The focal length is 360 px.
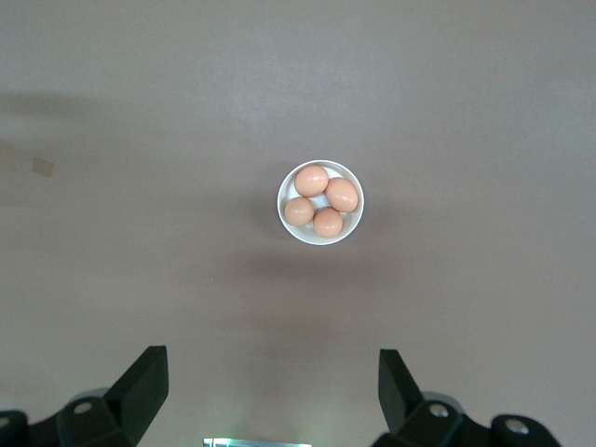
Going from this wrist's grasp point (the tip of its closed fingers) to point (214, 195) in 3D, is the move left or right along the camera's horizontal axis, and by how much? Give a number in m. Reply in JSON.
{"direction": "left", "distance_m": 0.119}

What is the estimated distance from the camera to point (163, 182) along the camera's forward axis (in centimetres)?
54.0

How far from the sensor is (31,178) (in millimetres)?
540

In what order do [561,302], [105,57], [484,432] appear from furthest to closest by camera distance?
1. [561,302]
2. [105,57]
3. [484,432]

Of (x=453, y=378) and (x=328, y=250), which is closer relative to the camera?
(x=328, y=250)

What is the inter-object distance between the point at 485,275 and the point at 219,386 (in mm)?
487

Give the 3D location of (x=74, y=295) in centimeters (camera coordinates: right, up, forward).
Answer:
(-37.2, -11.6, 58.7)

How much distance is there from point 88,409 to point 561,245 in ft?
2.151

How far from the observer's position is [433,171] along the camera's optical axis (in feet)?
1.748

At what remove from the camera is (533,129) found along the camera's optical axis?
51.7cm

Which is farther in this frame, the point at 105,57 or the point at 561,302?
the point at 561,302

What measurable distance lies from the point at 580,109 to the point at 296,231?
0.441 meters

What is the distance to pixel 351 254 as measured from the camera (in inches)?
22.29

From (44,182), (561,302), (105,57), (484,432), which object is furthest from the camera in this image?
(561,302)

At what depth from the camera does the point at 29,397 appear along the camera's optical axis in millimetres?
636

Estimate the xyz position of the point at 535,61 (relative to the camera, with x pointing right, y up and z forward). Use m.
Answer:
(0.325, 0.226, 0.494)

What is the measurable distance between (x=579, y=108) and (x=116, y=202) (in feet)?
2.273

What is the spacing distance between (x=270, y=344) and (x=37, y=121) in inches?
19.35

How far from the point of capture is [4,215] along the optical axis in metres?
0.554

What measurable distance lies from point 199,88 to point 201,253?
24.6 centimetres

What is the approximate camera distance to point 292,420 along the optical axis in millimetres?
646

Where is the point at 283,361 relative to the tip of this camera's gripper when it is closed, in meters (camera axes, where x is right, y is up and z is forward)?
(-0.018, -0.174, 0.451)

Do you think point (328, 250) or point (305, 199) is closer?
point (305, 199)

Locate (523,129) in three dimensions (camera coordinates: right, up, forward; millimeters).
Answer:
(323, 138, 517)

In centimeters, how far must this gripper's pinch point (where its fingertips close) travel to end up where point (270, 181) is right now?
39.6

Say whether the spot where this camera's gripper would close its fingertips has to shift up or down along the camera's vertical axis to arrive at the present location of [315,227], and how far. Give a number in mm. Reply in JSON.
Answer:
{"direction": "up", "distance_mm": 56}

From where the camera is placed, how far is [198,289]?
58.3 cm
